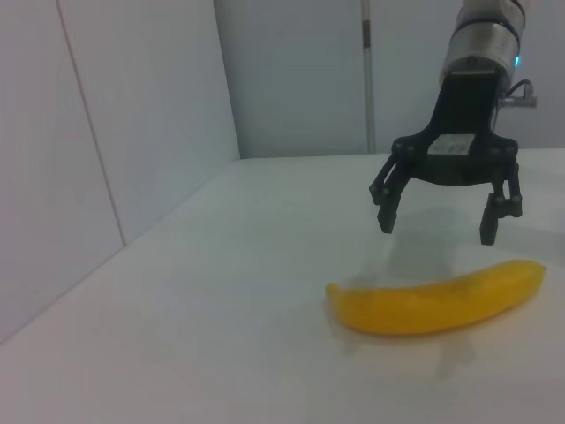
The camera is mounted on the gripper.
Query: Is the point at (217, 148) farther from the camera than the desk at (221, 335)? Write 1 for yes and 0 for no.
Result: 1
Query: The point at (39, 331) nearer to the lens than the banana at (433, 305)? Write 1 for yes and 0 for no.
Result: 0
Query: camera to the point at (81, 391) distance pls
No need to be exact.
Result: 43 cm
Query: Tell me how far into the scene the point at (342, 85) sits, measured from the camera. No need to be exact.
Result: 89 cm
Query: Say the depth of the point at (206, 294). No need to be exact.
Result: 54 cm
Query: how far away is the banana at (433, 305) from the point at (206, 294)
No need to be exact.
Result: 22 cm
